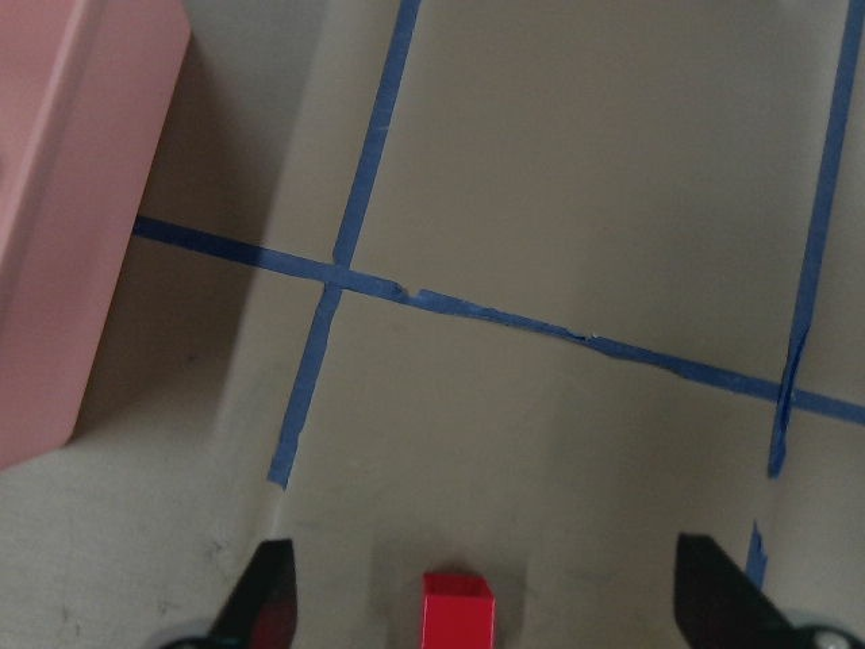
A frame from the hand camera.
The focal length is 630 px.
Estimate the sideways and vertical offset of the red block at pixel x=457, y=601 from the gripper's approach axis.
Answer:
left: 0.003 m; down: 0.072 m
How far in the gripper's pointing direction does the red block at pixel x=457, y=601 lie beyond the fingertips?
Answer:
~0.101 m
